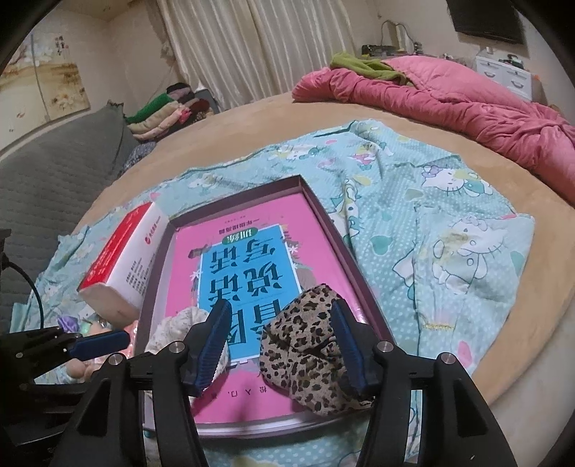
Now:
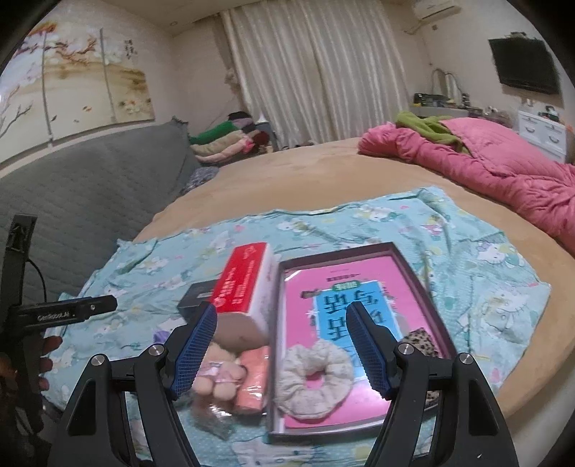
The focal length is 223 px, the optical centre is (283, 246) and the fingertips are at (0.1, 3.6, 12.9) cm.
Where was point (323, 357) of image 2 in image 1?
[181, 330]
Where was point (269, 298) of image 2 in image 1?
[147, 263]
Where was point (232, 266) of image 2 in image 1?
[115, 233]
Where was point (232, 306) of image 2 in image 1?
[97, 277]
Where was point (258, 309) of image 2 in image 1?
[123, 277]
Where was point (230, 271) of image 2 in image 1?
[111, 239]
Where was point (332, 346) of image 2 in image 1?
[199, 314]
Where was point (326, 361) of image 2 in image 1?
[184, 335]
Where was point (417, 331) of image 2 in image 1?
[315, 290]
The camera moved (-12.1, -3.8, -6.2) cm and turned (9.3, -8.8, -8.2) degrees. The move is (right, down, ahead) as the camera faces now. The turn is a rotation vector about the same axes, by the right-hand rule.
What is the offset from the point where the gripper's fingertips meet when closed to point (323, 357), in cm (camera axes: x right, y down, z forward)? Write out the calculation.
In image 1: (181, 330)
Lens distortion: too large to triangulate
Depth by eye ≈ 23.1 cm
Right of the camera ≈ 4.7 cm
Down from the camera ≈ 12.9 cm
Offset = (right, down, depth) − fingertips = (4.7, 12.9, 23.1) − (0.1, 3.6, 12.9) = (4.6, 9.3, 10.2) cm
Between the fingers? no
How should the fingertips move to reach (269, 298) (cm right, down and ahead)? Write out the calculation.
In image 1: (147, 263)
Lens distortion: too large to triangulate
Depth by eye ≈ 33.3 cm
Right of the camera ≈ -2.1 cm
Down from the camera ≈ 8.0 cm
Offset = (right, down, depth) − fingertips = (-2.1, 8.0, 33.3) − (0.1, 3.6, 12.9) = (-2.2, 4.4, 20.4) cm
Between the fingers? no
